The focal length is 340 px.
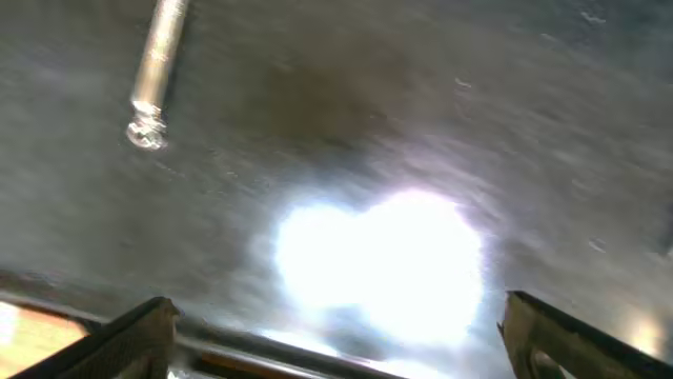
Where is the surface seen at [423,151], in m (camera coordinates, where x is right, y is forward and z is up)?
(0.072, 0.262, 0.030)

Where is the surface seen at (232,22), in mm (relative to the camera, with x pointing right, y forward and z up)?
(-73, 256, 127)

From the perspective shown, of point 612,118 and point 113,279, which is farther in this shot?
point 113,279

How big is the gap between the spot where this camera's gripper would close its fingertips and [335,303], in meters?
0.189

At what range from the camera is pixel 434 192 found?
26.5cm

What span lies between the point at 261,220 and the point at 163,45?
0.499 feet

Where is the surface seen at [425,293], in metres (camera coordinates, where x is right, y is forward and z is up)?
(0.077, 0.274, -0.082)

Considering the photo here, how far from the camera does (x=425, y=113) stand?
259 millimetres

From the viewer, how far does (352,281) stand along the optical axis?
275mm

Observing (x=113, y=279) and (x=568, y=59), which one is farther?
(x=113, y=279)

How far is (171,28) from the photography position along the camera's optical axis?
0.256 meters

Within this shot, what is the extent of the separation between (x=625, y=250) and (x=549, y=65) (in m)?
0.157

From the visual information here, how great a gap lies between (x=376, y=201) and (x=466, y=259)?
8.5 cm

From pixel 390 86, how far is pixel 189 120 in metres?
0.157

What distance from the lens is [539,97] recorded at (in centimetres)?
25.6

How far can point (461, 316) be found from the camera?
275 millimetres

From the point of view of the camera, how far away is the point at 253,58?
0.259 m

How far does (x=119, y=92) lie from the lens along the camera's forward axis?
0.866 feet

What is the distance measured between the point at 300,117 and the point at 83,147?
175 mm

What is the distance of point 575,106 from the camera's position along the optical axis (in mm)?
256

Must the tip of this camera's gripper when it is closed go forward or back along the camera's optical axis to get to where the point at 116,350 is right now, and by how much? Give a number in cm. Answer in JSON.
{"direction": "back", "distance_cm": 2.3}

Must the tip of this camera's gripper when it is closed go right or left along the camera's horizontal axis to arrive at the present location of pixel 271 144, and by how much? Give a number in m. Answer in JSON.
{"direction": "left", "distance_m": 0.045}

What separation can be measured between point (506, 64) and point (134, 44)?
28.4 cm

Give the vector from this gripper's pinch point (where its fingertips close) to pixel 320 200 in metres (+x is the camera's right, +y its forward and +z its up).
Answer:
(-0.008, 0.172, 0.028)
